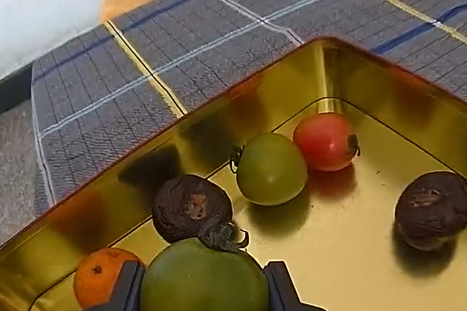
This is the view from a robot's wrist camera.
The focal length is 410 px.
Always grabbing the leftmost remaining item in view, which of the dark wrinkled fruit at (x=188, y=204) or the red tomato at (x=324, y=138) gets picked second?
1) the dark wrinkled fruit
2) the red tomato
2
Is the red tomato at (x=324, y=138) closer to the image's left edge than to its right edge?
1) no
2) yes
1
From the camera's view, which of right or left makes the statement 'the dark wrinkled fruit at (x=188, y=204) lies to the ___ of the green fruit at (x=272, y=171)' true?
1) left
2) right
1
